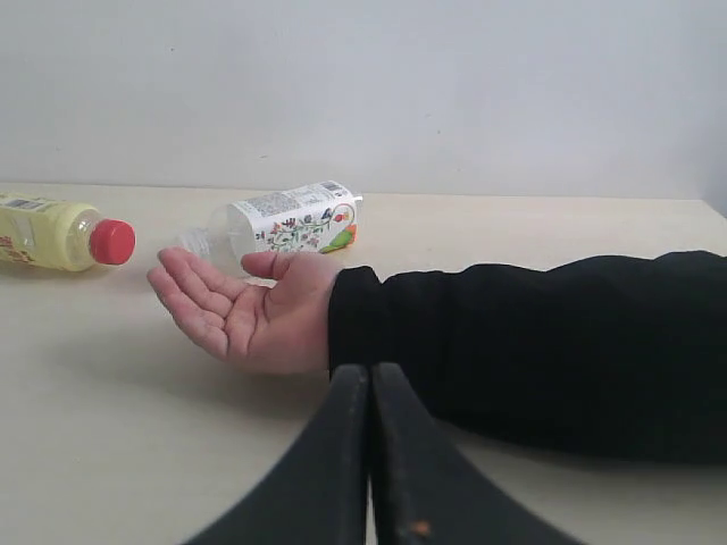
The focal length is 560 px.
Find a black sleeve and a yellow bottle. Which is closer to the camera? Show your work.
Black sleeve: pixel (534, 341), depth ≈ 28.8 cm
Yellow bottle: pixel (51, 234), depth ≈ 47.1 cm
Compare the depths: 28.8 < 47.1
Closer to the camera: black sleeve
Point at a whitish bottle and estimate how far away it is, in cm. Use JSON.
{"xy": [284, 223], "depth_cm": 49.0}
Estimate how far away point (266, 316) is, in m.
0.351
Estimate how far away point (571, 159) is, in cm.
66.8
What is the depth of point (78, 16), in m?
0.599
